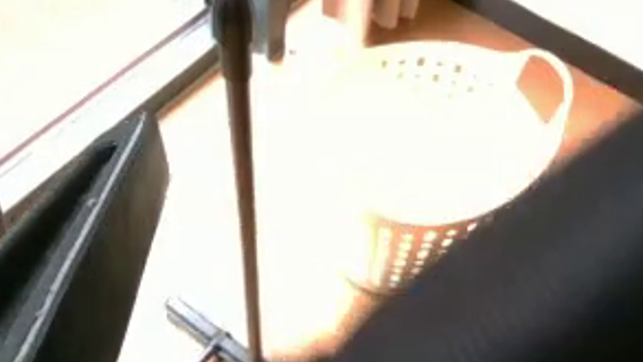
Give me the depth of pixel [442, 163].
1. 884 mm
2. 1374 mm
2. 1374 mm
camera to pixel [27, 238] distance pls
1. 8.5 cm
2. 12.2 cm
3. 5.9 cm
2. 12.2 cm
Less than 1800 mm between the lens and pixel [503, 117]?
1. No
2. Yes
2. Yes
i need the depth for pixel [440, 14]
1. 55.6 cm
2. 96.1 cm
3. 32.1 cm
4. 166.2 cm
4. 166.2 cm
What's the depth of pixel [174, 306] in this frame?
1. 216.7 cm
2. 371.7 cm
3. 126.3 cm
3. 126.3 cm
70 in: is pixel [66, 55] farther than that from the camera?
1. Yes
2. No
2. No
